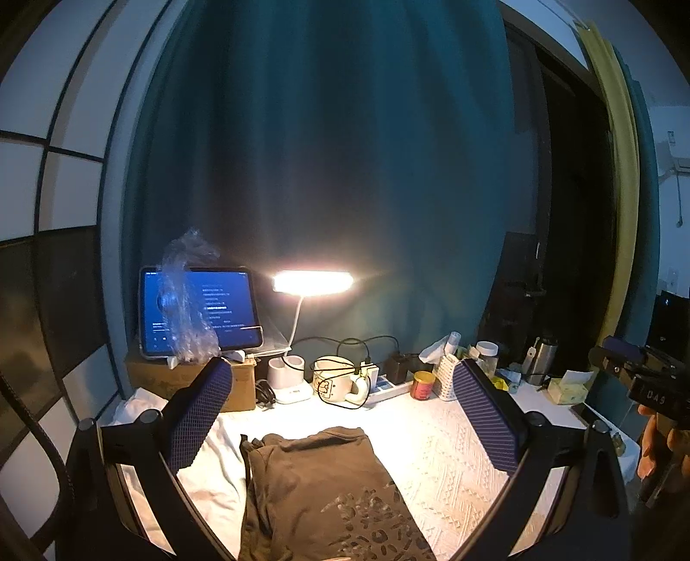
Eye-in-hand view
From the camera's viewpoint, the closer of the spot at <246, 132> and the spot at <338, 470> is the spot at <338, 470>.
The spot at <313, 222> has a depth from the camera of 532 millimeters.
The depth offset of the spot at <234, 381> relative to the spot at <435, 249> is -118 millimeters.
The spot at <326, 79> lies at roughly 433 millimeters from the camera.
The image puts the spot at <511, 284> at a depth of 809 millimeters.
